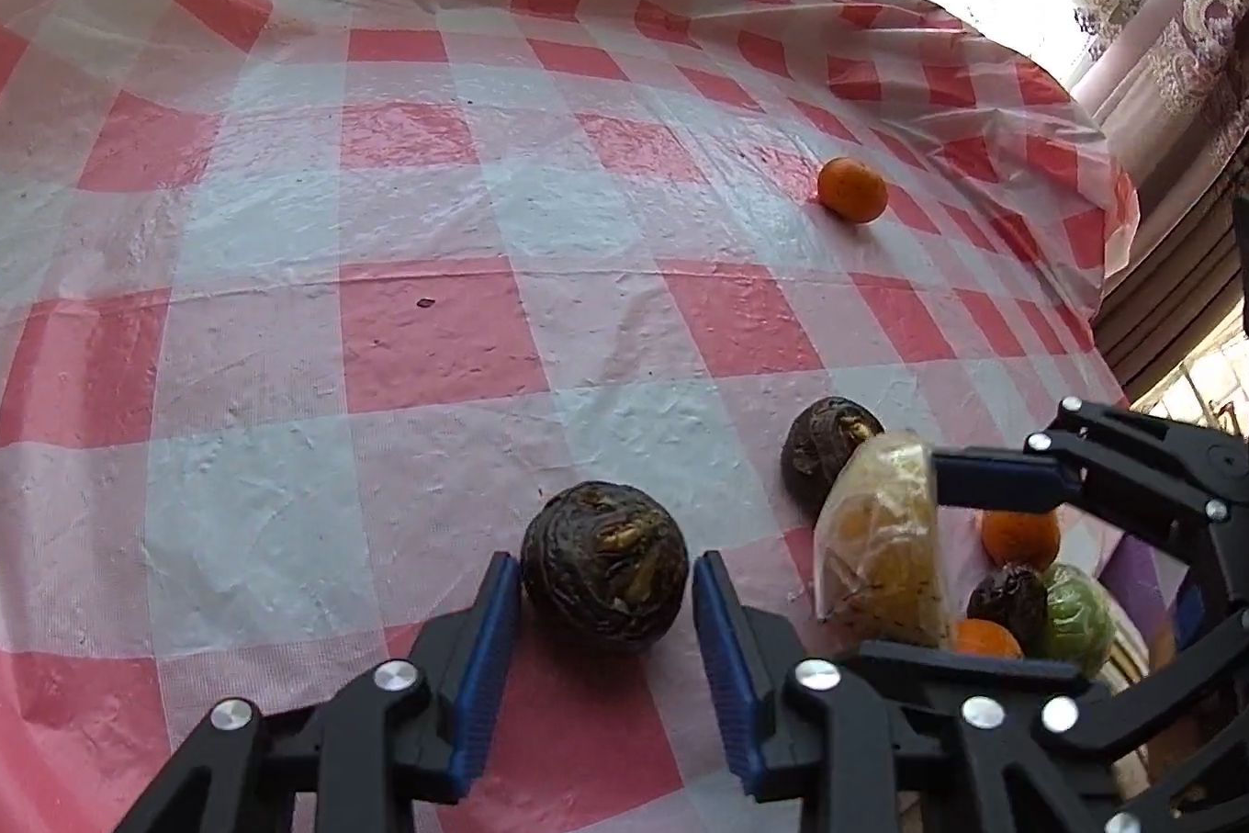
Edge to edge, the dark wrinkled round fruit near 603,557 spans 3.7cm.
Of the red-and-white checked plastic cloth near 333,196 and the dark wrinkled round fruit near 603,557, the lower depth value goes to the dark wrinkled round fruit.
